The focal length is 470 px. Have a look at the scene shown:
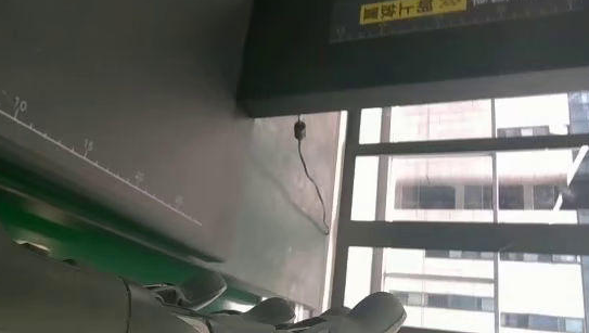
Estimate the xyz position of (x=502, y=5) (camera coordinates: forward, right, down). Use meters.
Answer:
(0.381, 0.165, -0.127)

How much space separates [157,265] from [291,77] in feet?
0.68

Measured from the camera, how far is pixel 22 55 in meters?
0.23

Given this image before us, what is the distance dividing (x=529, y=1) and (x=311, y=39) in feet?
0.59

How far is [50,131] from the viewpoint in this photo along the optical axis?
248 millimetres

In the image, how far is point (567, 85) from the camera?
1.176 ft

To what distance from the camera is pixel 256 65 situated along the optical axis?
1.484ft

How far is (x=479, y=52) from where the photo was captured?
37.5 centimetres

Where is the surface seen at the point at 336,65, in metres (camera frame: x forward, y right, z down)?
(0.420, 0.037, -0.089)

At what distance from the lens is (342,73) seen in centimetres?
41.6

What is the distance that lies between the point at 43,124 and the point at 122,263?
15.8 centimetres

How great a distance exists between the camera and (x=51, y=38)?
250 mm

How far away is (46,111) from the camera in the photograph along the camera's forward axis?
246 mm

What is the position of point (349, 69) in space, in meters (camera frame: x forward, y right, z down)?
(0.414, 0.048, -0.084)

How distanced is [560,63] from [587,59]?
0.02m

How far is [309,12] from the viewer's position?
0.45 metres
